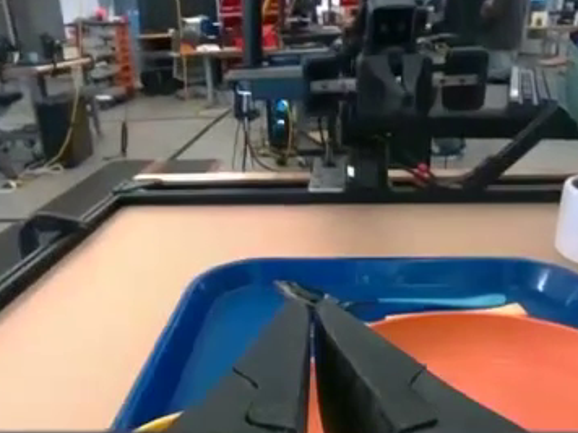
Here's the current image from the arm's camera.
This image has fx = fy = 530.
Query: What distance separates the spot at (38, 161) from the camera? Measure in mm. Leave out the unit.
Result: 4518
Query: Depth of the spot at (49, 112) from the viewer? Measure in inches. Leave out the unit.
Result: 174.3
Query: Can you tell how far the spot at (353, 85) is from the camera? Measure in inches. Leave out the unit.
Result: 22.6
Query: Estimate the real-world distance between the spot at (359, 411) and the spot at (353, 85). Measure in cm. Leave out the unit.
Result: 53.5
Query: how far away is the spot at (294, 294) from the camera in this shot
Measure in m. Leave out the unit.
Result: 0.487
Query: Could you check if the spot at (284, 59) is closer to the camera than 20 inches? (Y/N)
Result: N
